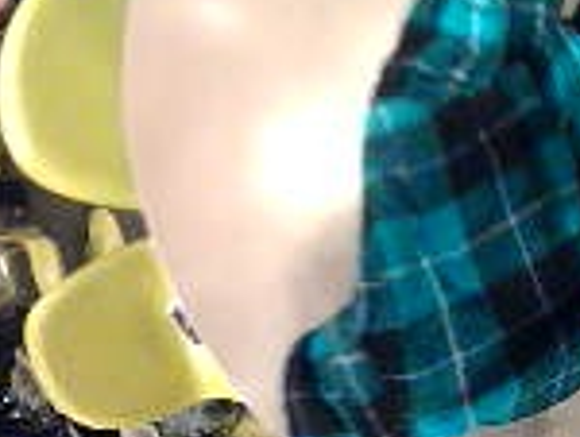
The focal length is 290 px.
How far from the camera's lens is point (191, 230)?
0.762 feet

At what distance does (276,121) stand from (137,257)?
2.018 ft

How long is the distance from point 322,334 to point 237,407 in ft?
4.786

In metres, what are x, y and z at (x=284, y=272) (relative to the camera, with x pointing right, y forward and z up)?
(-0.004, 0.200, -0.038)

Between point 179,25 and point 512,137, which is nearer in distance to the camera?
point 512,137

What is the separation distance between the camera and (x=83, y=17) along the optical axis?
303 mm

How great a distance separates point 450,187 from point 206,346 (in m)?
0.239

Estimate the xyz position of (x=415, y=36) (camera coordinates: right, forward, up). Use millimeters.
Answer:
(58, 111, 81)

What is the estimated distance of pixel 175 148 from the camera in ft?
0.738

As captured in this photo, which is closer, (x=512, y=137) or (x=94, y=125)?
(x=512, y=137)

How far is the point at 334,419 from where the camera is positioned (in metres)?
0.121

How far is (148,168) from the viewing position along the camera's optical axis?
0.800 feet

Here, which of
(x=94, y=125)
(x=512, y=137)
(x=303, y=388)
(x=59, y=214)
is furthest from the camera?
(x=59, y=214)

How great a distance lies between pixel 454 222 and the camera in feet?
0.402

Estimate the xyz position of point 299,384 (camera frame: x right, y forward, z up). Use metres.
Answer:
(0.005, 0.130, -0.081)

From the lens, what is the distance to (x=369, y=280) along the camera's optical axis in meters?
0.125

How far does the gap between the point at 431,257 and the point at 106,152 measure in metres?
0.410

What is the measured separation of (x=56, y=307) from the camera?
50.1cm

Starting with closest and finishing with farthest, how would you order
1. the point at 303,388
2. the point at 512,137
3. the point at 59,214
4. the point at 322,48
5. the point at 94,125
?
the point at 512,137, the point at 303,388, the point at 322,48, the point at 94,125, the point at 59,214

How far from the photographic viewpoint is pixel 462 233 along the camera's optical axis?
0.398 feet

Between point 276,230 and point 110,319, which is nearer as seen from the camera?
point 276,230

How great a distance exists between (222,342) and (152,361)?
0.602 meters

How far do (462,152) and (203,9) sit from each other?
0.213m
